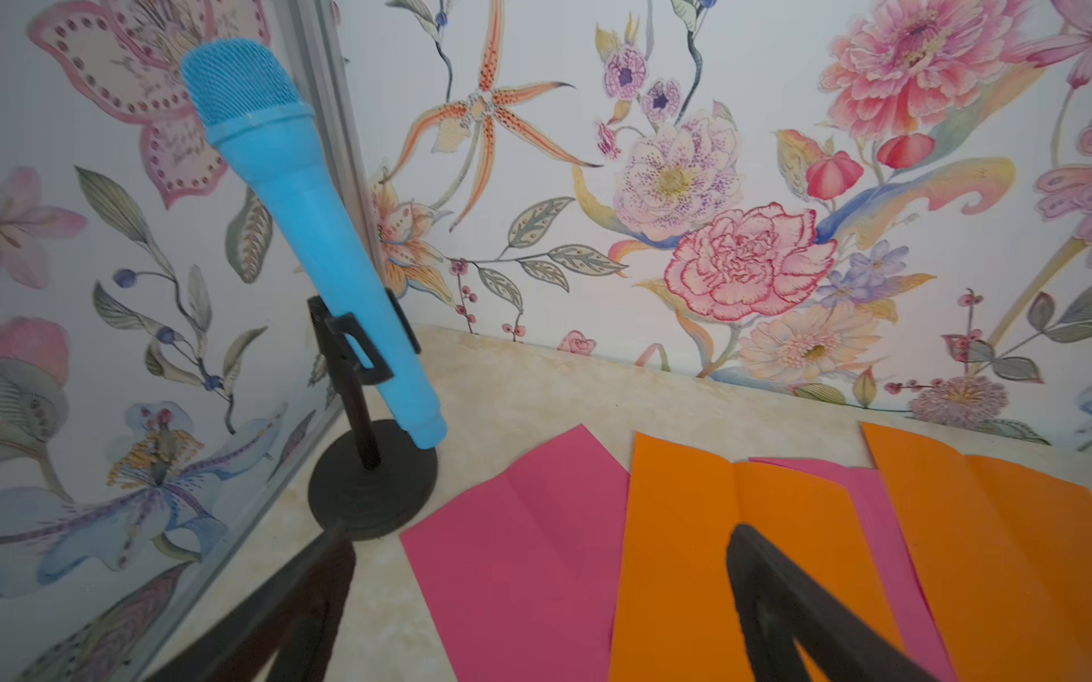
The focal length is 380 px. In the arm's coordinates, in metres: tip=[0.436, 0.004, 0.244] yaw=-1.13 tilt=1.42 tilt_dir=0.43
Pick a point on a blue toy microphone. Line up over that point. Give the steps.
Blue toy microphone: at (307, 236)
Where the gripper would land: below the image
Error right in the image ≈ -0.127 m
Error up in the image ≈ 0.148 m
Image right, in the arm's axes = (cos(yaw), sin(yaw)) = (cos(-1.13), sin(-1.13)) = (0.427, -0.904)
Image up, in the arm's axes = (-sin(yaw), cos(yaw)) = (0.904, 0.427)
Move = error right · image right + error up · image up = -0.127 · (0.427, -0.904) + 0.148 · (0.904, 0.427) = (0.080, 0.178) m
Target = tip + move = (0.436, 0.004) + (0.080, 0.178) = (0.516, 0.182) m
Length of the move = √(0.080² + 0.178²) = 0.195 m
Lined up to begin with (within 0.02 m)? 0.195 ≥ 0.02, so no
